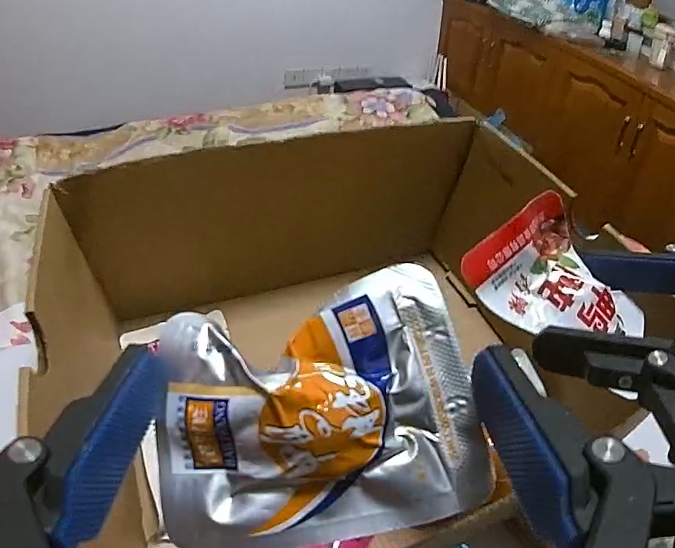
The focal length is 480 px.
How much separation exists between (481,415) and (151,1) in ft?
6.432

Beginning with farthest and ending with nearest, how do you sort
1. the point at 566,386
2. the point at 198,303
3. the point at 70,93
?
the point at 70,93 > the point at 198,303 > the point at 566,386

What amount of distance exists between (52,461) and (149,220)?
0.794 feet

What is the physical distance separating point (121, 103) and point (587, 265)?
202.8cm

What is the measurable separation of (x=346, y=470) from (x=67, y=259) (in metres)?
0.217

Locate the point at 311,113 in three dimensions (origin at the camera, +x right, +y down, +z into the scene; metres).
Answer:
(-0.070, -0.443, 1.270)

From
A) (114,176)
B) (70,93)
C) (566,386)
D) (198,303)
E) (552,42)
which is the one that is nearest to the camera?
(114,176)

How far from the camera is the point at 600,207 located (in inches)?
57.98

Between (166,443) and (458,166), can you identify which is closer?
(166,443)

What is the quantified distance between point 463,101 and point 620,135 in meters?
0.914

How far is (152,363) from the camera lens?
0.108 m

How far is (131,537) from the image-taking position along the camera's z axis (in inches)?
7.77

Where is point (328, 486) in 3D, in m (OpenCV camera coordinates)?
(-0.002, 0.052, 0.108)

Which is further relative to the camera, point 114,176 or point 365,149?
point 365,149

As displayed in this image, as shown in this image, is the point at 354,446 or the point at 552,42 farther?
the point at 552,42

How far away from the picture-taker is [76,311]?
0.791ft

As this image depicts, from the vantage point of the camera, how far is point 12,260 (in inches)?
29.24

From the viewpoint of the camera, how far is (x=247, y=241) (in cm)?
33.1

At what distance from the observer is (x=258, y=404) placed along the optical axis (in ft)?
0.350

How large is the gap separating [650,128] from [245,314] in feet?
4.583

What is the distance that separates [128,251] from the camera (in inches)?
11.73

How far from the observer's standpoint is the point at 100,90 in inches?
67.69

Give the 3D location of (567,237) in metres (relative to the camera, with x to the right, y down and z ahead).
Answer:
(0.105, -0.015, 0.201)
